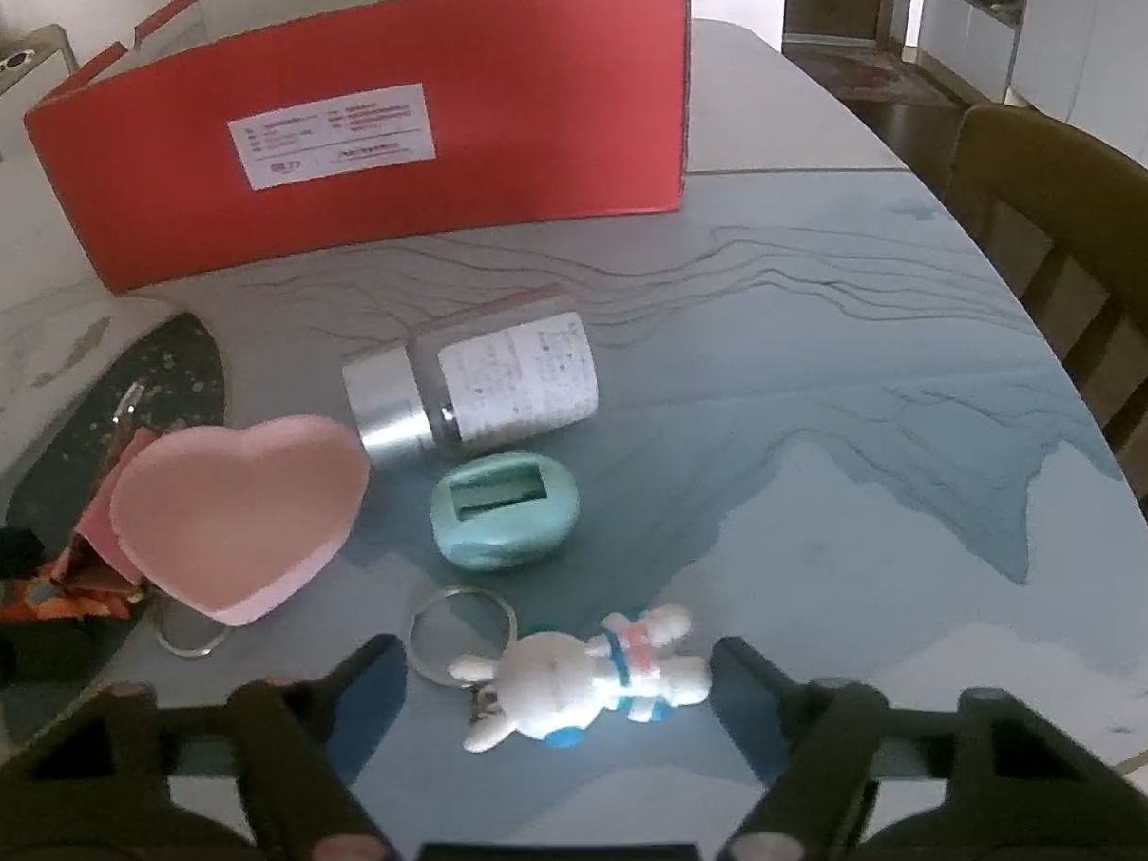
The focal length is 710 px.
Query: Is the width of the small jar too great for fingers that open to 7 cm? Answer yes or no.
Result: No.
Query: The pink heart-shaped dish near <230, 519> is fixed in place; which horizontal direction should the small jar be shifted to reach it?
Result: Left.
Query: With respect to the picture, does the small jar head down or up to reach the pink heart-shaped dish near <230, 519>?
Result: Down.
